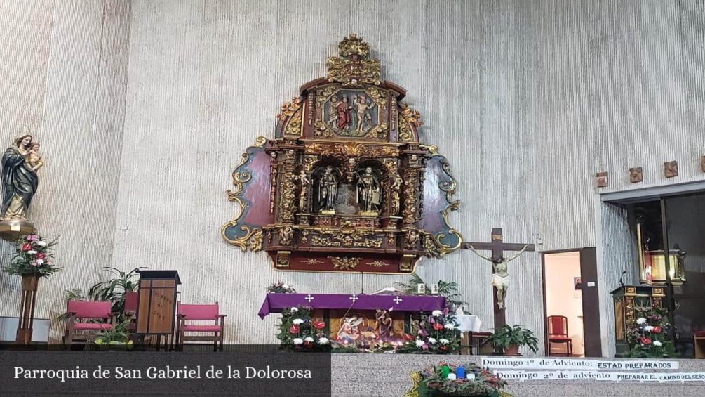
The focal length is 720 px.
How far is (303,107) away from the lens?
14.1 m

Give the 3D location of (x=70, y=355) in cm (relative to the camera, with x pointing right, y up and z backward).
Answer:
(-319, -177, -816)

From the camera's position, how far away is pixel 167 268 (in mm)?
13435

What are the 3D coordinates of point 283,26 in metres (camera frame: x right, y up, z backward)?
(-1.39, 3.48, -14.61)

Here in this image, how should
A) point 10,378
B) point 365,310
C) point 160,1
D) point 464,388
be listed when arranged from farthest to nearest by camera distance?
point 160,1 → point 365,310 → point 10,378 → point 464,388

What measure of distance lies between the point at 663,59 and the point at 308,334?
7905 millimetres

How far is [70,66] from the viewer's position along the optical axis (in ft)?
40.1

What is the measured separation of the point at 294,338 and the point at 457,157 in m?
6.13

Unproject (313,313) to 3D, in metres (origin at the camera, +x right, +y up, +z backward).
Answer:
(-0.65, -1.89, -11.96)

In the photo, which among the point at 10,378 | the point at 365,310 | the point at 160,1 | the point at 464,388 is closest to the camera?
the point at 464,388

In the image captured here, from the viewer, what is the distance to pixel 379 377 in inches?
334

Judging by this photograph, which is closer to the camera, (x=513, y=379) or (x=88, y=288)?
(x=513, y=379)

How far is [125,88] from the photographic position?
45.9ft

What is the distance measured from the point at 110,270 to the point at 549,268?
30.5ft

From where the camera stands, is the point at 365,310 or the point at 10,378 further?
the point at 365,310

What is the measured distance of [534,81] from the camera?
15150mm

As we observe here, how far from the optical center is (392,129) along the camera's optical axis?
45.7 feet

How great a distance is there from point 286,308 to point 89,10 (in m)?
6.46

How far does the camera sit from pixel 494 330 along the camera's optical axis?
525 inches

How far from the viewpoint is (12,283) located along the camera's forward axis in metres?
10.5

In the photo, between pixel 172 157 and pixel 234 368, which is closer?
pixel 234 368

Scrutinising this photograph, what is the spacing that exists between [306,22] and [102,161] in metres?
4.89

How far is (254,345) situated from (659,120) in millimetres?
8221
